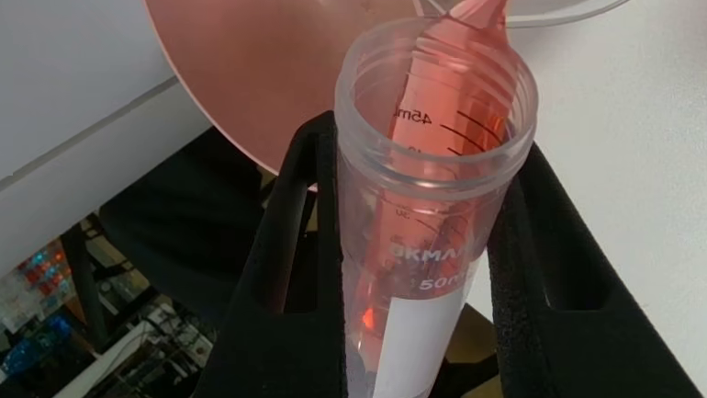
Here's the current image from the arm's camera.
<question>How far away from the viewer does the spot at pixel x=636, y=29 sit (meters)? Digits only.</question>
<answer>0.22</answer>
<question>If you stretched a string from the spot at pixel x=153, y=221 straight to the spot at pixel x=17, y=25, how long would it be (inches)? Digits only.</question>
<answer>28</answer>
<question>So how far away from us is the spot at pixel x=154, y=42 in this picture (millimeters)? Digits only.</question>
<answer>399</answer>
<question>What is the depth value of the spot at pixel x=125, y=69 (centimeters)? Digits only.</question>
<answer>39</answer>
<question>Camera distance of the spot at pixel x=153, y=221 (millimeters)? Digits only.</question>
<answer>978</answer>
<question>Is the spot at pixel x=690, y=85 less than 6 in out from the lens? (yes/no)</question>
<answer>no</answer>
